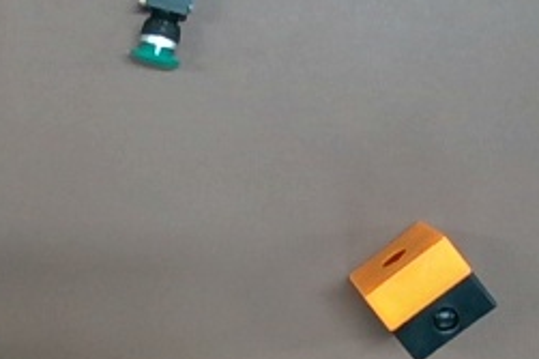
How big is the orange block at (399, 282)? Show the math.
True size ≈ 7.2 cm
Opposite edges: (369, 305), (451, 243)
Apparent size = √((451 − 369)² + (305 − 243)²) = 103 px
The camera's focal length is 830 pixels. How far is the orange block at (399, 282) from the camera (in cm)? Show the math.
Distance from the camera = focal length × true size ÷ apparent size = 830 × 7.2 ÷ 103 = 58.0 cm
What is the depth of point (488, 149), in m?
0.643
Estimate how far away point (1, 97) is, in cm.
65.5
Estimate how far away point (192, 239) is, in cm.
66.9
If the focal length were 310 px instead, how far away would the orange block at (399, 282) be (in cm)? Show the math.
Distance from the camera = focal length × true size ÷ apparent size = 310 × 7.2 ÷ 103 = 21.7 cm
